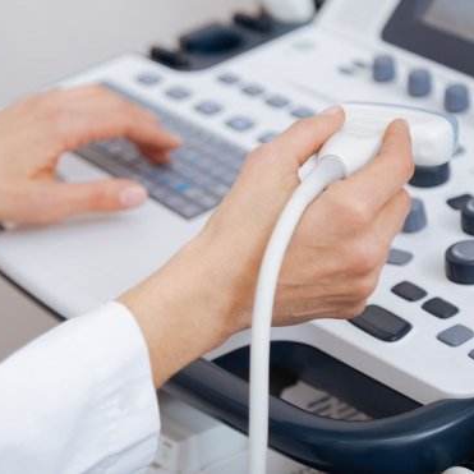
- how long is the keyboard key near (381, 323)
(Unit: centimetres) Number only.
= 3
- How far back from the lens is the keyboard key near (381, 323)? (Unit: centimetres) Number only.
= 104
